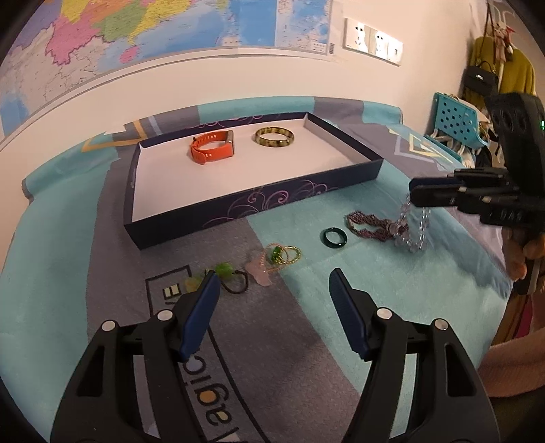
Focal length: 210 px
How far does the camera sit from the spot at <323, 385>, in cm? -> About 9.6 centimetres.
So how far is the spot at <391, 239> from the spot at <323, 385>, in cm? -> About 14.7 centimetres.
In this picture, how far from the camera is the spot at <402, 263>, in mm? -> About 163 millimetres.
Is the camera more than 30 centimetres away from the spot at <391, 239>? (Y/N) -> N.
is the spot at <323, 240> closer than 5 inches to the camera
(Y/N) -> N.
